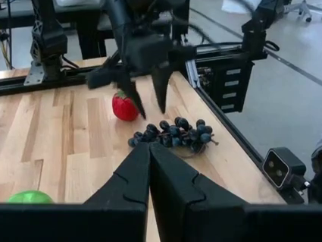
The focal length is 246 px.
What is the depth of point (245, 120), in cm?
193.4
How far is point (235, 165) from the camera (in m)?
0.413
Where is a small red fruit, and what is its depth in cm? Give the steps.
Pixel: (124, 106)
Edge pixels: (112, 97), (135, 119)
Size in pixels = √((135 − 112)² + (119 − 97)²) = 32 px
Actual size ≈ 6.8 cm
Distance = focal length × actual size ÷ size in pixels = 246 × 6.8 ÷ 32 = 52.3 cm
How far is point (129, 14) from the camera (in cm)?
38.0
